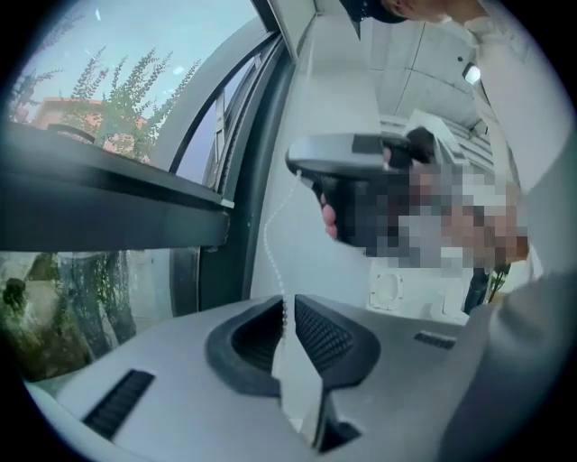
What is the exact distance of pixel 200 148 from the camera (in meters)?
0.29

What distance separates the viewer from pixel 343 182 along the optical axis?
0.402 feet

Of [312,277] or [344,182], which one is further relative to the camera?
[312,277]

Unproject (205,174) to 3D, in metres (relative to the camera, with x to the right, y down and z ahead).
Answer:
(-0.208, -0.138, 0.291)

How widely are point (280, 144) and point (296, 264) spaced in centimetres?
26.5

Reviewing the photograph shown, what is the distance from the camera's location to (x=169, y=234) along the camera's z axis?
0.495 ft

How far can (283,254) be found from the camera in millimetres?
268

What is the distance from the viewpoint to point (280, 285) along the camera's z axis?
0.27 m

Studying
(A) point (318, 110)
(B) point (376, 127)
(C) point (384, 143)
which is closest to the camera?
(C) point (384, 143)

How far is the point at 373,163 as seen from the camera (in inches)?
3.17

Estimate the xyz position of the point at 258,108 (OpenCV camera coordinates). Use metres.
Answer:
(-0.074, -0.293, 0.258)

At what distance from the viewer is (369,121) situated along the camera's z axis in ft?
0.73

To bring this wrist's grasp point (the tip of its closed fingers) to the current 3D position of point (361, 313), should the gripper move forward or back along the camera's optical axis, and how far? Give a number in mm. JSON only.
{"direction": "back", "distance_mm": 42}

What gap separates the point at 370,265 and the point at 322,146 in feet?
0.72

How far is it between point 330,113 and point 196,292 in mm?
539

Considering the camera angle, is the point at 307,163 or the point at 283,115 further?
the point at 283,115

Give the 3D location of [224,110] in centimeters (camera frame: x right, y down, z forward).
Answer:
(-16.7, -30.7, 26.1)

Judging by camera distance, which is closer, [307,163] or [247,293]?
[307,163]

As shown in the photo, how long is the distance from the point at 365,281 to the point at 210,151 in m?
0.45

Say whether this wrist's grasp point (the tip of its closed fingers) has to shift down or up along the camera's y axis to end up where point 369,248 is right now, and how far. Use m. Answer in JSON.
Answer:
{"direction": "up", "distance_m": 0.034}

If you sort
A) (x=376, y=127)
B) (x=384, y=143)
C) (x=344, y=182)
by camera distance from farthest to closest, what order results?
(x=376, y=127) > (x=344, y=182) > (x=384, y=143)

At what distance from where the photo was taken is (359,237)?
0.13m

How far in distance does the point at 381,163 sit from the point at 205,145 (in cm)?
39.5

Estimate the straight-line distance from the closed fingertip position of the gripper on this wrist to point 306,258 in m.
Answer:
0.15

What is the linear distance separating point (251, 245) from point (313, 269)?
12.8 cm

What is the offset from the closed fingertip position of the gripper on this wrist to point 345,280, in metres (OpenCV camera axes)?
(0.096, 0.038, 0.120)

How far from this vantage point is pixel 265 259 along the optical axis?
0.28 metres
